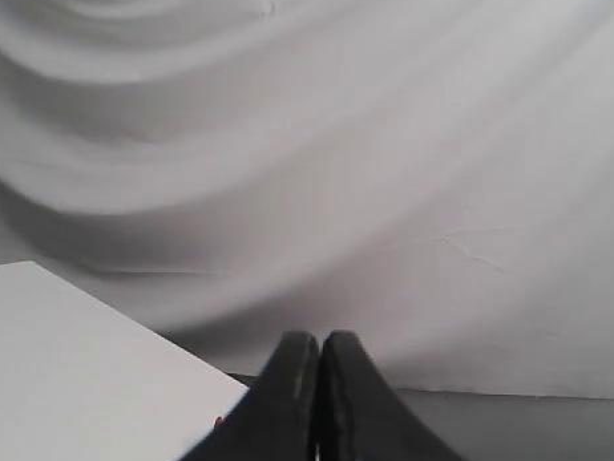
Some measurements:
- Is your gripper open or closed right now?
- It looks closed, with the two dark fingers together or nearly so.
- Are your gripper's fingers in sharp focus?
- No, they look blurry.
- Measure how far the table at (20, 389) and the surface at (226, 79) are from each other.
- 53.7 cm
- Am I right that the surface at (380, 271) is closer to the camera than the table at (20, 389), or not?
- no
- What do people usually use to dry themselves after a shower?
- A towel.
- Does the surface at (483, 106) lie beyond 60 cm of the camera?
- yes
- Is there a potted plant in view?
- No, there isn't.
